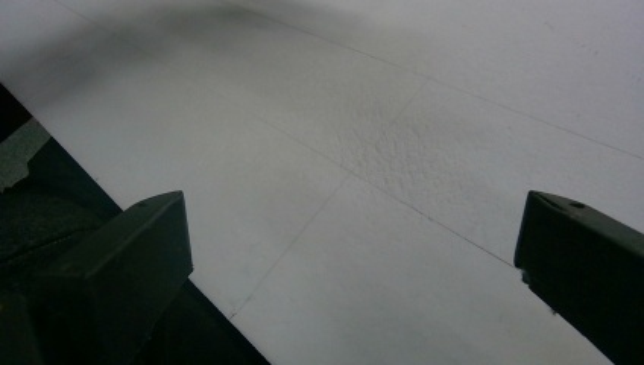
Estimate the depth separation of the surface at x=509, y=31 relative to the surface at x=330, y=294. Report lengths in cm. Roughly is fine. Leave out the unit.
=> 7
